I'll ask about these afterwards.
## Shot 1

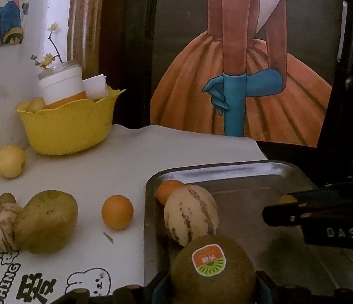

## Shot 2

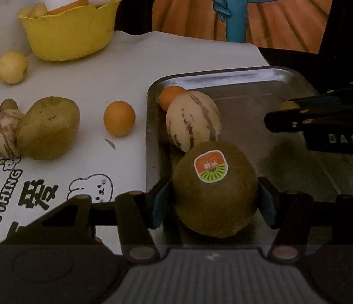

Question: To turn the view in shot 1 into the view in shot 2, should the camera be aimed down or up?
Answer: Down

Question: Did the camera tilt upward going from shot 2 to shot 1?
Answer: Yes

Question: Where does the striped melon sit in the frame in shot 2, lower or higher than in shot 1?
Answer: Higher

